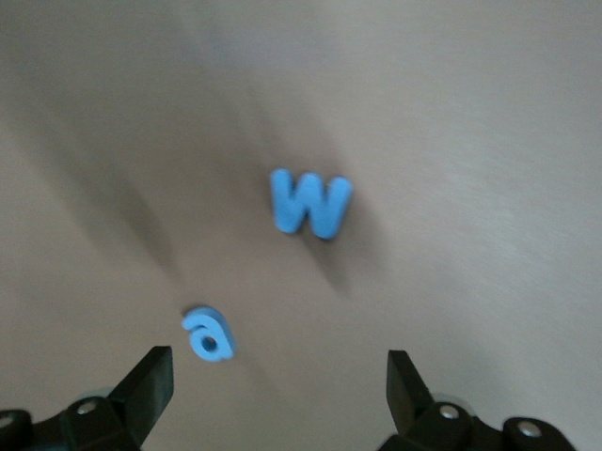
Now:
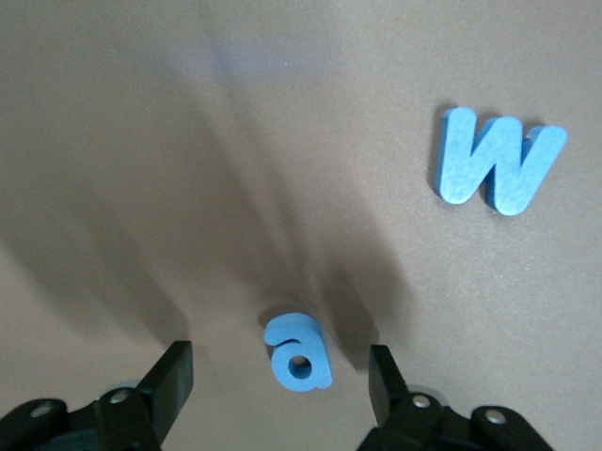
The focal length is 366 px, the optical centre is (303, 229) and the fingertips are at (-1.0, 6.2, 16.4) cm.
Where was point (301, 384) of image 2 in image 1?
[211, 355]
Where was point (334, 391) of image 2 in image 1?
[235, 361]
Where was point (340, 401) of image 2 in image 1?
[240, 368]
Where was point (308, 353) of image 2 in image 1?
[213, 335]
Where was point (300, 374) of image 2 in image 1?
[210, 349]
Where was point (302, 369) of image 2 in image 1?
[211, 345]
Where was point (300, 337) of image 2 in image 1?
[206, 324]
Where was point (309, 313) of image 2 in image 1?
[213, 307]
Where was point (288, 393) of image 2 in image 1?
[202, 361]
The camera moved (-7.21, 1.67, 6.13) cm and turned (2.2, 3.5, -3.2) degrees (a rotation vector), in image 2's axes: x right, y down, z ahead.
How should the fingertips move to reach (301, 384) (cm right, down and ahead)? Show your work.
Match in image 1: (211, 355)
Lens distortion: small
Without the rotation = (211, 355) rotated by (-2.2, -3.5, 3.2) degrees = (178, 367)
Disparity in x = 178 - 301 = -123 px
Pixels from centre = 178 - 303 = -125 px
Depth = (focal length * move right - pixels from centre * move ahead) / disparity = (366 * (-7.21) - (-125) * 6.13) / (-123) = (-2638.86 - (-766.25)) / (-123) = -1872.61 / (-123) = 15.2 cm
Right of the camera = (x - centre x) * depth / focal length = (301 - 303) * 15.2 / 366 = -0.1 cm
Down from the camera = (y - centre y) * depth / focal length = (384 - 229) * 15.2 / 366 = 6.4 cm
Offset = (right, down, depth) - fingertips = (-0.1, 6.4, 15.2) - (-1.0, 6.2, 16.4) = (0.9, 0.2, -1.2) cm
Between the fingers? yes
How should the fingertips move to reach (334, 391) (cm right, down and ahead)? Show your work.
Match in image 1: (235, 361)
Lens distortion: small
Without the rotation = (235, 361) rotated by (-2.2, -3.5, 3.2) degrees = (202, 374)
Disparity in x = 202 - 334 = -132 px
Pixels from centre = 202 - 303 = -101 px
Depth = (focal length * move right - pixels from centre * move ahead) / disparity = (366 * (-7.21) - (-101) * 6.13) / (-132) = (-2638.86 - (-619.13)) / (-132) = -2019.73 / (-132) = 15.3 cm
Right of the camera = (x - centre x) * depth / focal length = (334 - 303) * 15.3 / 366 = 1.3 cm
Down from the camera = (y - centre y) * depth / focal length = (391 - 229) * 15.3 / 366 = 6.8 cm
Offset = (right, down, depth) - fingertips = (1.3, 6.8, 15.3) - (-1.0, 6.2, 16.4) = (2.3, 0.6, -1.1) cm
Between the fingers? maybe
